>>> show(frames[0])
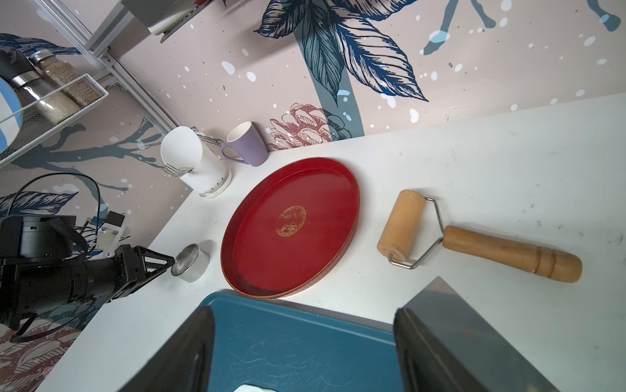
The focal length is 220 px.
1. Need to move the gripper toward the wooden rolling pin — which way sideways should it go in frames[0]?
right
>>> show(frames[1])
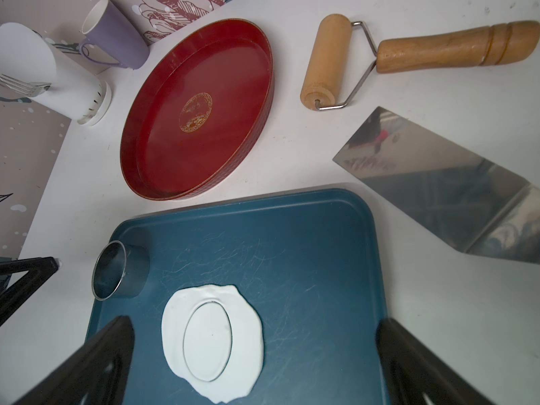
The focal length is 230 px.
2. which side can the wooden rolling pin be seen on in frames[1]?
right
